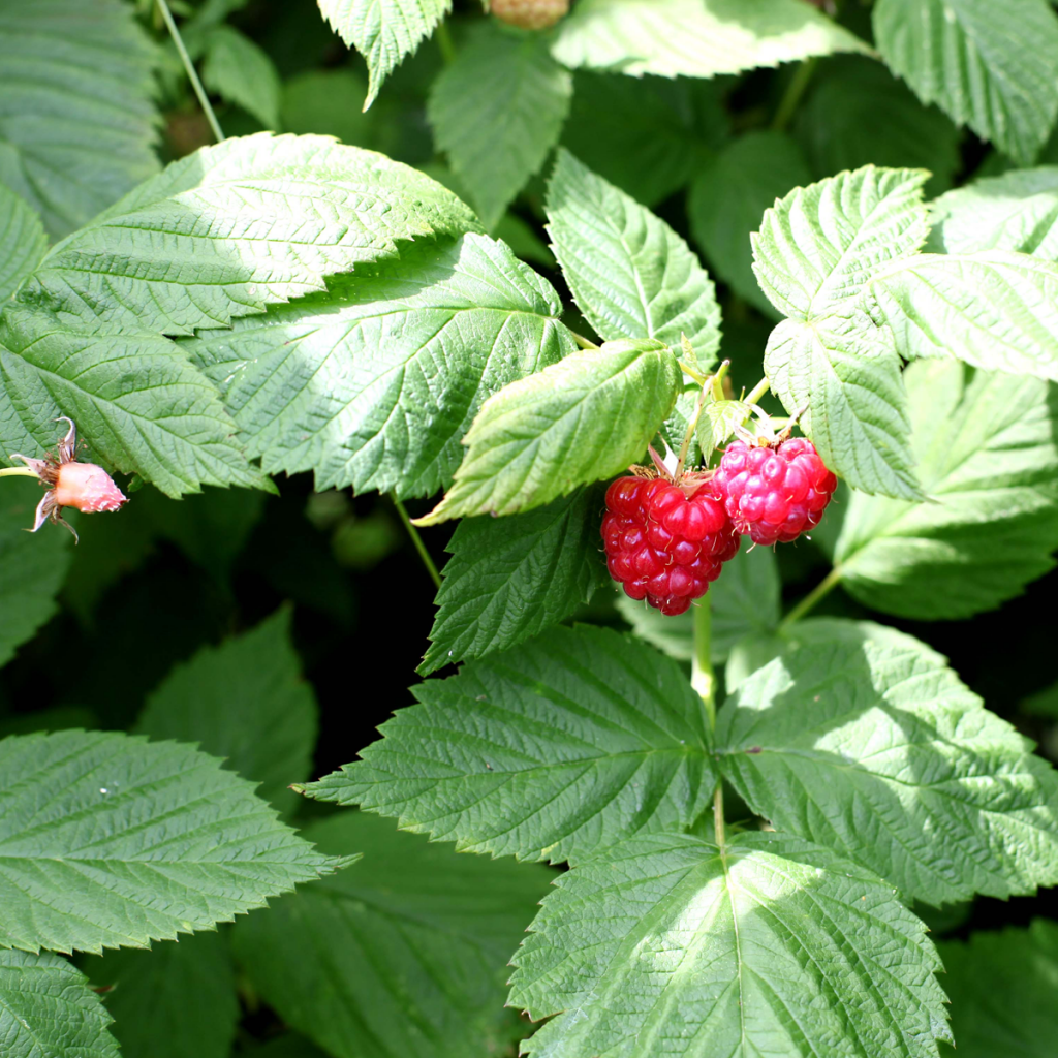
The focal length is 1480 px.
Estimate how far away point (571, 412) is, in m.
0.206
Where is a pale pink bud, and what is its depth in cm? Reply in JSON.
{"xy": [86, 488], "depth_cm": 21.1}
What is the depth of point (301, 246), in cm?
22.3
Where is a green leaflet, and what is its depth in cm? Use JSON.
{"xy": [238, 234], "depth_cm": 22.6}
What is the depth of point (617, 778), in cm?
23.9
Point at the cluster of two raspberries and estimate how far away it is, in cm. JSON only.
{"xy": [710, 518], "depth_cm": 21.5}
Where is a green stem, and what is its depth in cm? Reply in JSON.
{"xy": [708, 695], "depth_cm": 26.0}
